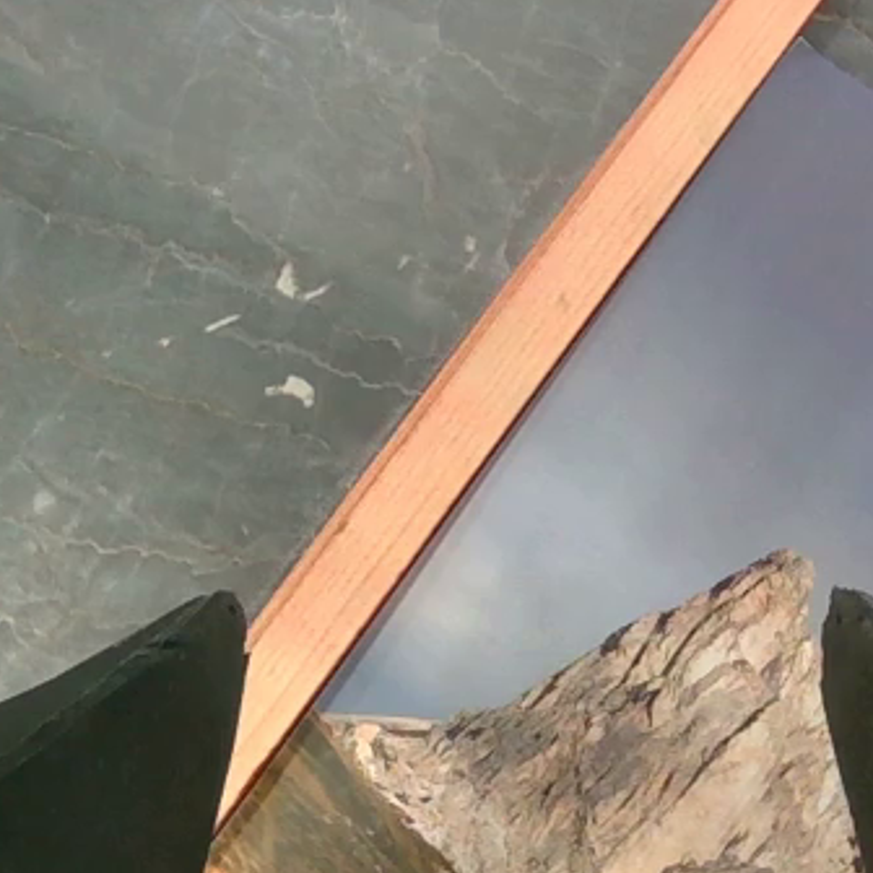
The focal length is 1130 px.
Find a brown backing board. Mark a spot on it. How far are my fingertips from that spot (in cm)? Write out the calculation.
Where the fingertips would meet: pixel (528, 617), depth ≈ 14.9 cm
Brown backing board: pixel (409, 489), depth ≈ 23.8 cm
Forward = object depth - fingertip depth = 23.8 - 14.9 = 8.9 cm
Right of the fingertips ≈ -2.6 cm
Down from the fingertips ≈ -1.7 cm
Total distance = sqrt(forward^2 + right^2 + down^2) = sqrt(8.9^2 + (-2.6)^2 + (-1.7)^2) = 9.4 cm
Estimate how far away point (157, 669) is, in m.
0.118
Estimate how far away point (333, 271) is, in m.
0.255
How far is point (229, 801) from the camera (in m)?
0.227
